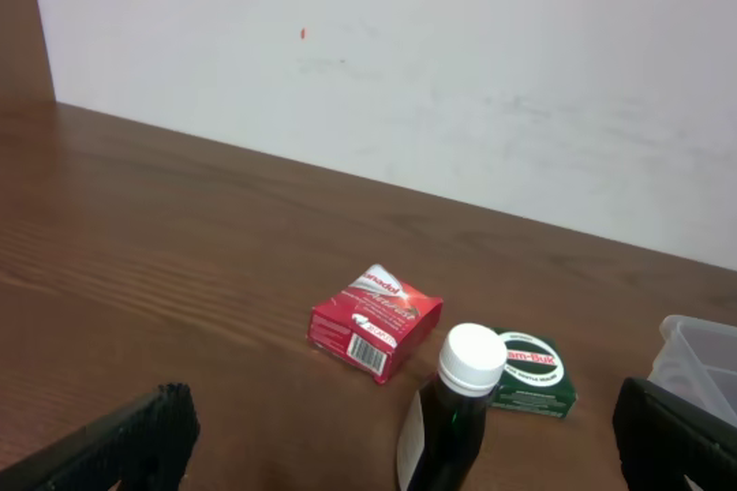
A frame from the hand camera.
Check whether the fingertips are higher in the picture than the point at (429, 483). Yes.
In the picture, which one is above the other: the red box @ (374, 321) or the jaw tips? The red box @ (374, 321).
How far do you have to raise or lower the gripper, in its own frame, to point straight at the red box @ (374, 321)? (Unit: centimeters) Down 11.6 cm.
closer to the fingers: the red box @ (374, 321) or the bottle The bottle.
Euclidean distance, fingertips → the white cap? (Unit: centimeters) 11.6 cm.
